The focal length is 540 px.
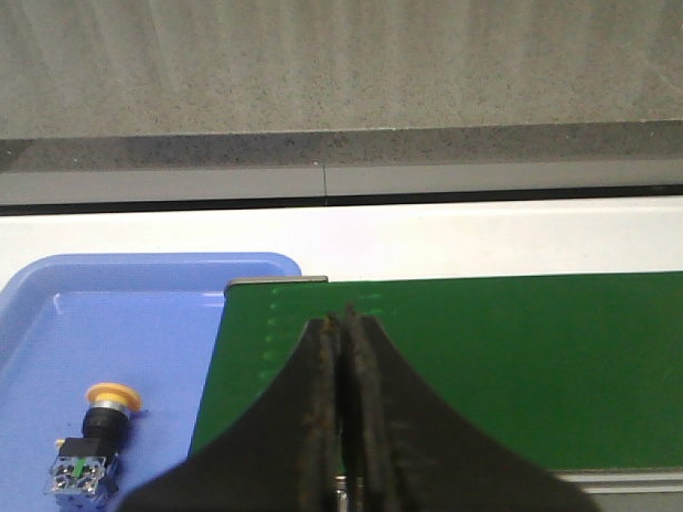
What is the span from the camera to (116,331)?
1.537 ft

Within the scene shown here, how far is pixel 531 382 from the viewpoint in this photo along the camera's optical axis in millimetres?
341

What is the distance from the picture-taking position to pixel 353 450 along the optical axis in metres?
0.099

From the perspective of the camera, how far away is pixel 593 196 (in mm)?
594

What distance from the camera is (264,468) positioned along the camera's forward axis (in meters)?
0.065

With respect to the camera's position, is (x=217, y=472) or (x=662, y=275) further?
(x=662, y=275)

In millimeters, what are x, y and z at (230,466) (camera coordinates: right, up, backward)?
(-13, -25, -65)

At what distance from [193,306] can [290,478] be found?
0.443 meters

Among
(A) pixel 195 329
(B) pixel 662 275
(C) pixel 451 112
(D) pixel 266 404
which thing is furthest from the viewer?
(C) pixel 451 112

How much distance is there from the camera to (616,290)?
0.394 meters

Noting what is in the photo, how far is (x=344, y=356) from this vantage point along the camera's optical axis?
114mm

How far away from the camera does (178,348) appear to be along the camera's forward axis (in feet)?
1.488

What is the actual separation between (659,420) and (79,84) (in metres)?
0.651

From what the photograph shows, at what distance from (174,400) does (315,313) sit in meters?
0.130

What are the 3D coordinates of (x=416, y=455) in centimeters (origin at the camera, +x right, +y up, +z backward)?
(0.9, -2.4, -6.8)

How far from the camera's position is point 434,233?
0.556 metres

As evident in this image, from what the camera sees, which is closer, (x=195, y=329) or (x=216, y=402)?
(x=216, y=402)

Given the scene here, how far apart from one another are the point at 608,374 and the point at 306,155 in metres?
0.342

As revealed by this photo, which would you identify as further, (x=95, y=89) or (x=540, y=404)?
(x=95, y=89)

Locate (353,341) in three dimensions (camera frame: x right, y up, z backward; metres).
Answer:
(0.002, -0.017, -0.107)

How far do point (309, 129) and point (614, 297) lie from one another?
0.311 m

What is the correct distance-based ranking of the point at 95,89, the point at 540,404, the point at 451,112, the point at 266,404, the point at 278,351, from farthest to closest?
1. the point at 95,89
2. the point at 451,112
3. the point at 278,351
4. the point at 540,404
5. the point at 266,404

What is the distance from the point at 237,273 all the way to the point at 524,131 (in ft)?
1.023
